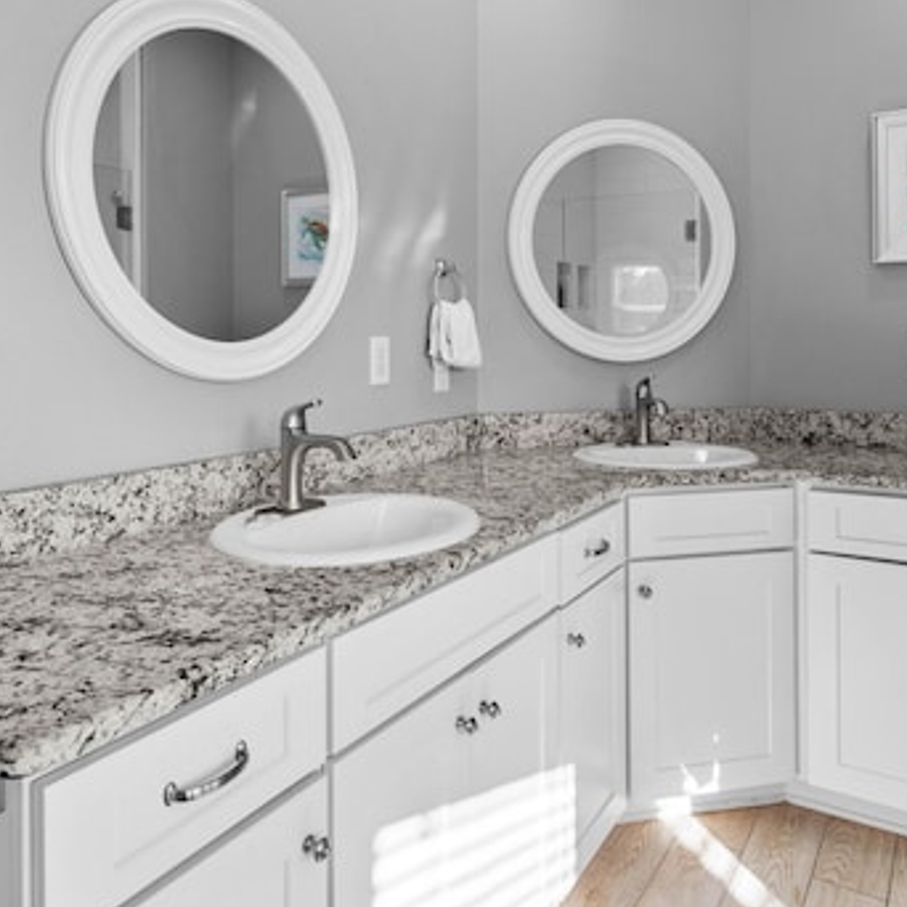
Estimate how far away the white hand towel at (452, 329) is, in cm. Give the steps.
Opposite edges: (461, 297), (461, 370)
True span ≈ 18.9 cm
Span in the image = 370 - 297 = 73 px
Focal length ≈ 880 px
Depth = focal length × true span / span in the image = 880 × 18.9 / 73 = 227.8 cm
